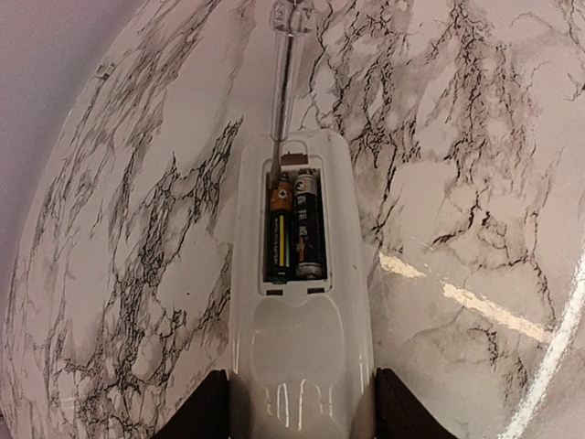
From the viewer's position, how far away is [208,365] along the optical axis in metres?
0.154

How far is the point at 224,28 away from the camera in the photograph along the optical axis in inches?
8.70

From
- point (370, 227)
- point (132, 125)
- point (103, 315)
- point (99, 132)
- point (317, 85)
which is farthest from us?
point (99, 132)

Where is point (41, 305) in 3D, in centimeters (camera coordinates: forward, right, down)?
(25.0, -28.2, 8.8)

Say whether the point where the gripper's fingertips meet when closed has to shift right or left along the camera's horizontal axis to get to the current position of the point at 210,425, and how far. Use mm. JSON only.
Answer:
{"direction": "left", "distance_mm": 26}

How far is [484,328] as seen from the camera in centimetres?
10.8

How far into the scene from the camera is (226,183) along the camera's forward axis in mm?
176

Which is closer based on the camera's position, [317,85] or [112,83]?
[317,85]

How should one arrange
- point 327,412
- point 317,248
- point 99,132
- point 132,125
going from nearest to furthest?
point 327,412
point 317,248
point 132,125
point 99,132

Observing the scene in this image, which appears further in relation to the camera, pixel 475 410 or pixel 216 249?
pixel 216 249

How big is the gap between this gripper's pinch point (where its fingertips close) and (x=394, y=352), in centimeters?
4.9

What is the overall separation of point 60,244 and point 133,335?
0.158 m

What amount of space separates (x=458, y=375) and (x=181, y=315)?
149mm

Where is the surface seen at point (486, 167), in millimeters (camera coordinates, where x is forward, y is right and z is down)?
(122, 86, -27)

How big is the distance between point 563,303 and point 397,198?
0.091 meters

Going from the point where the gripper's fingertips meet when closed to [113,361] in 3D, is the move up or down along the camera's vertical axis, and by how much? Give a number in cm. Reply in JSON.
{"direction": "down", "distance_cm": 4.7}

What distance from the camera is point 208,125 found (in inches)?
7.67

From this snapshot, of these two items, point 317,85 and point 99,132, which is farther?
point 99,132

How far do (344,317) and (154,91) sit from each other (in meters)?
0.251

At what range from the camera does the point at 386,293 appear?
12.8 cm

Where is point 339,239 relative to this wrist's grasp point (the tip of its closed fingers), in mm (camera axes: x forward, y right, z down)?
(15, 13, -48)

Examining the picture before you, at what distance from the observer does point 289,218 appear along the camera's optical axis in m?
0.115

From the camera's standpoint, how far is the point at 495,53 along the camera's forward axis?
0.129 meters

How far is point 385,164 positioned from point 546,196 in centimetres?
7.9

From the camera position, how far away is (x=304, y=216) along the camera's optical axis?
0.113m

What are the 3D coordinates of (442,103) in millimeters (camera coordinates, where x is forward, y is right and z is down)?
(136, 73, -62)

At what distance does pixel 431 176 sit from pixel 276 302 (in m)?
0.090
